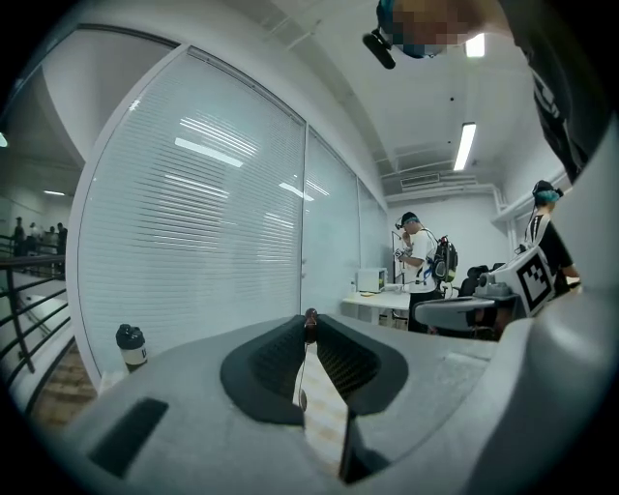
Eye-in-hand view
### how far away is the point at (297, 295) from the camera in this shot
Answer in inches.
36.7 in.

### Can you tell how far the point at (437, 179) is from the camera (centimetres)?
251.0 cm.

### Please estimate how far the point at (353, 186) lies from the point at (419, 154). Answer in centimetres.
About 226.1 cm, straight-line.

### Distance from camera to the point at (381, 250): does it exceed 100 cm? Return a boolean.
True

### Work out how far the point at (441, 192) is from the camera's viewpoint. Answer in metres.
Maybe 2.721 m.

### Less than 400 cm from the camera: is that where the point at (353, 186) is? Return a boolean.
True

